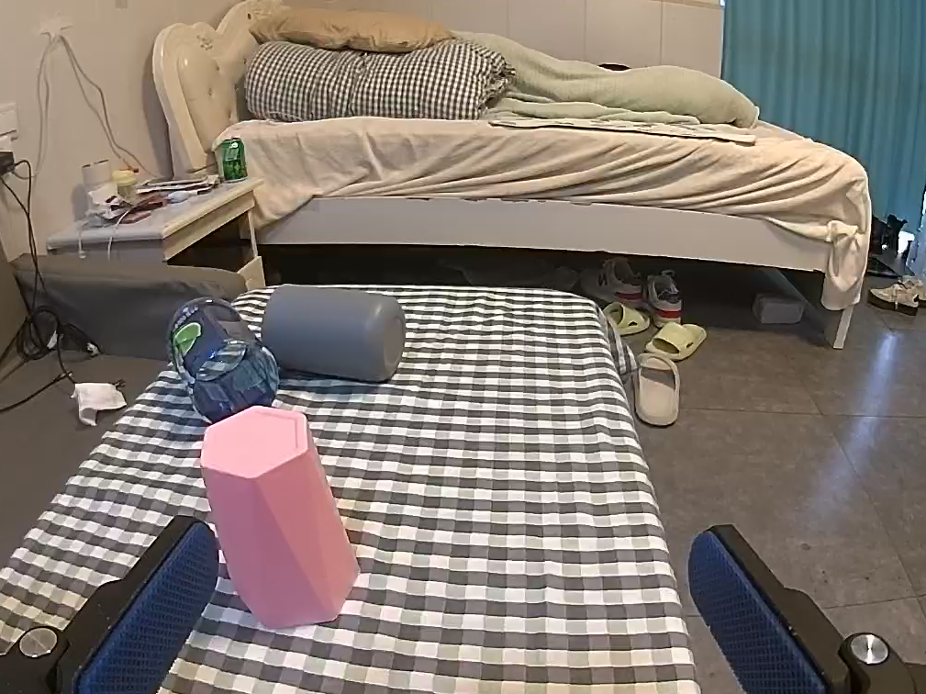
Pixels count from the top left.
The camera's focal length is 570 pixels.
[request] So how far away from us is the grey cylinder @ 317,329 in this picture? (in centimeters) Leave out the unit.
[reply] 42.7
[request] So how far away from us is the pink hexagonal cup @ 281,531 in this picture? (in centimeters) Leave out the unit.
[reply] 22.5
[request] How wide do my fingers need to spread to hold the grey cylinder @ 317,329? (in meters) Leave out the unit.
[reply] 0.068
